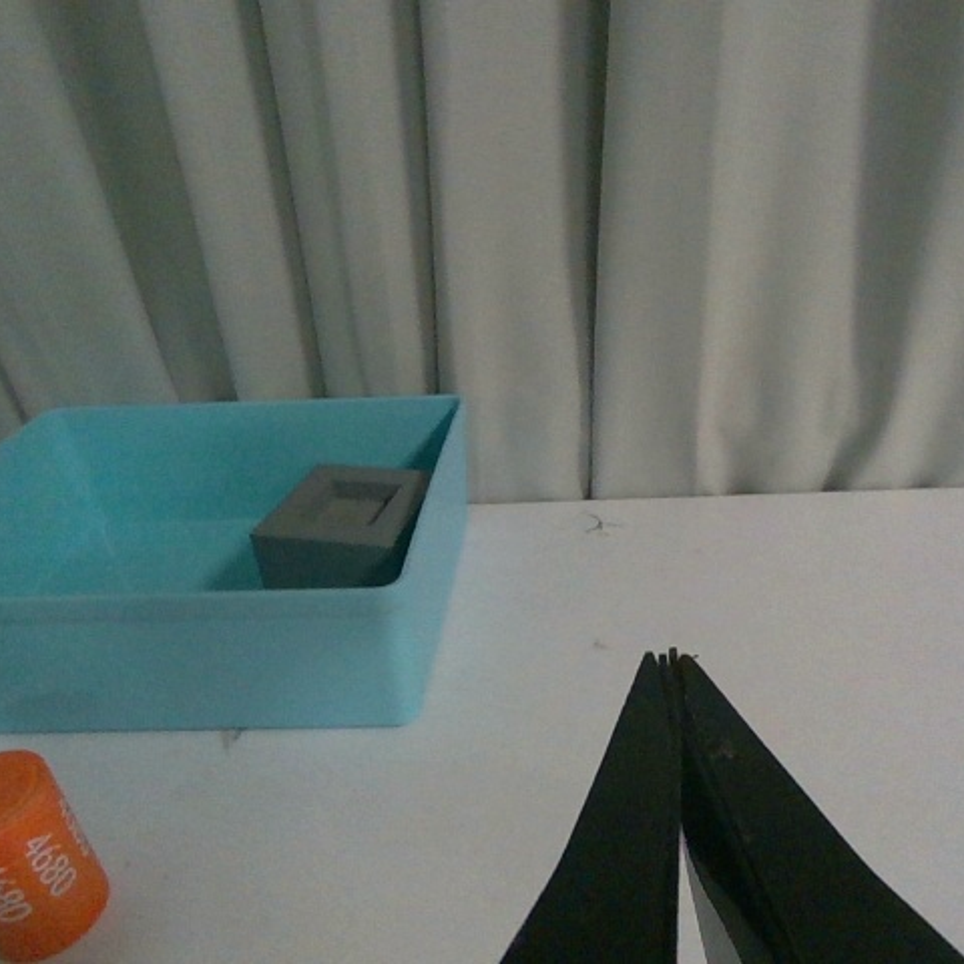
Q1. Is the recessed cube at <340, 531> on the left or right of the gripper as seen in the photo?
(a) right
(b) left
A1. (b)

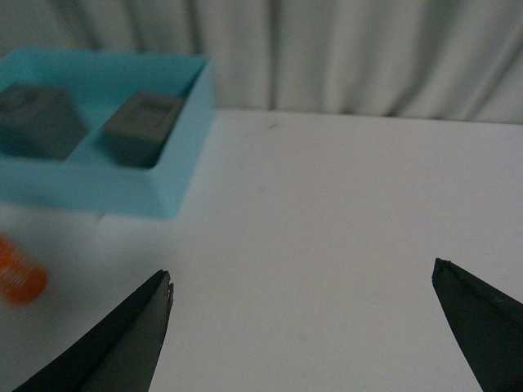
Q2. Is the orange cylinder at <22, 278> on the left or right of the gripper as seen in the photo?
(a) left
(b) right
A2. (a)

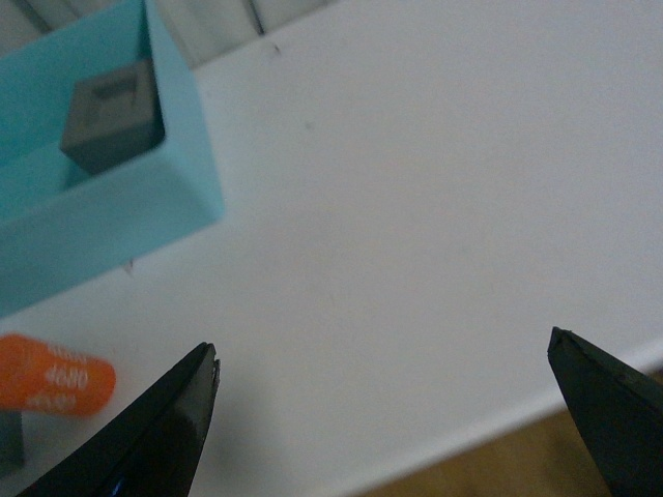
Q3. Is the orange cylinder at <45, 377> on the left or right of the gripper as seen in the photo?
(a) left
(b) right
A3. (a)

